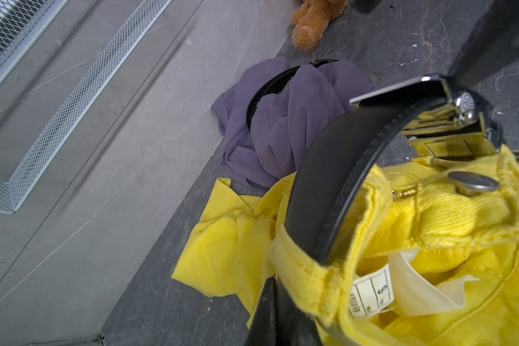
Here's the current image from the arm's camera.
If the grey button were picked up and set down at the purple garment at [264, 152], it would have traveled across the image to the left.
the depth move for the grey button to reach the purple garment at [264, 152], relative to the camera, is farther
